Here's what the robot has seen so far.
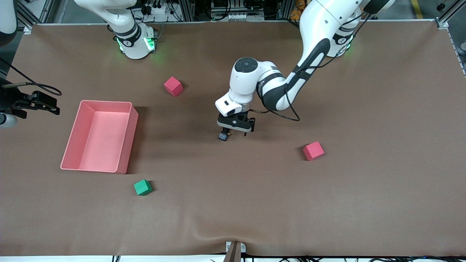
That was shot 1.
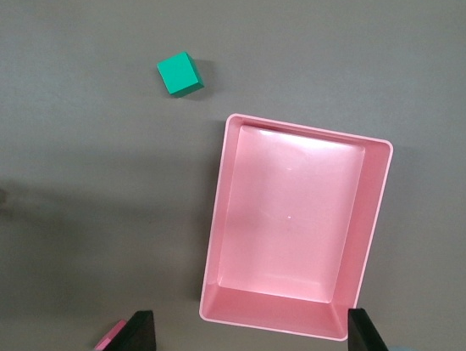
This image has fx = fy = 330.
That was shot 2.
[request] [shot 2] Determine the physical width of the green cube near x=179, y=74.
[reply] 5.6 centimetres
